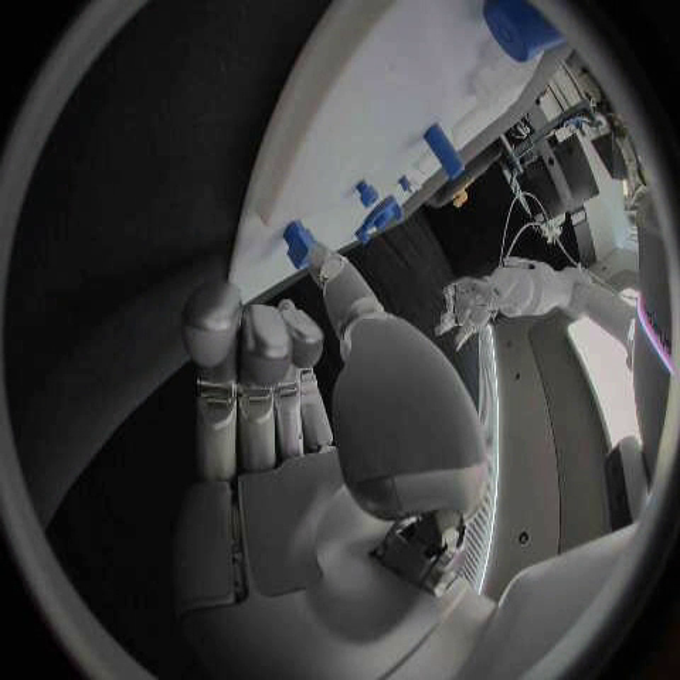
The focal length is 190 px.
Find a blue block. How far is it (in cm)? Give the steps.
Position in the image: (298, 240)
Edges: (288, 249), (313, 236)
Span in the image = sqrt((313 - 288)^2 + (249 - 236)^2) = 28 px
Physical span ≈ 1.9 cm
Distance from the camera = focal length * physical span / span in the image = 190 * 1.9 / 28 = 12.9 cm
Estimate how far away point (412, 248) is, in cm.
171.1
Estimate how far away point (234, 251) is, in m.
0.109
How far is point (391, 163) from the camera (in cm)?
12.5
